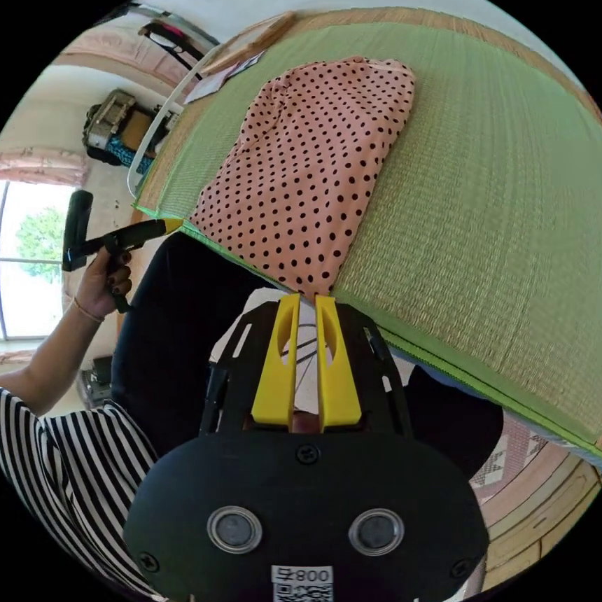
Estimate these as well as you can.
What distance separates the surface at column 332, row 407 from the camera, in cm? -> 6.3
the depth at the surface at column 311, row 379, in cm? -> 82.3
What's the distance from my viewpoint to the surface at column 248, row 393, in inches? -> 2.6
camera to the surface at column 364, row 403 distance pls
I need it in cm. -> 6.3
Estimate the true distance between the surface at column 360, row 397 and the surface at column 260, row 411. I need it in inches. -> 1.4
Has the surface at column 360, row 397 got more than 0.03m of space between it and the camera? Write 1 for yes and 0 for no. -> 1
